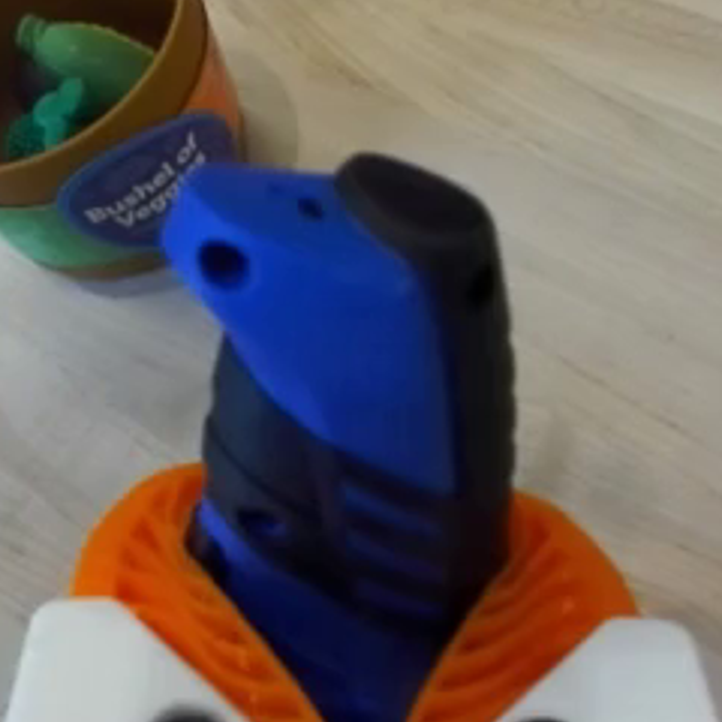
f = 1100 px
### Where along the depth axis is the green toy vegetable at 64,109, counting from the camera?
446 millimeters.

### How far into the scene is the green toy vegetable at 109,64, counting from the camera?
450 millimeters.

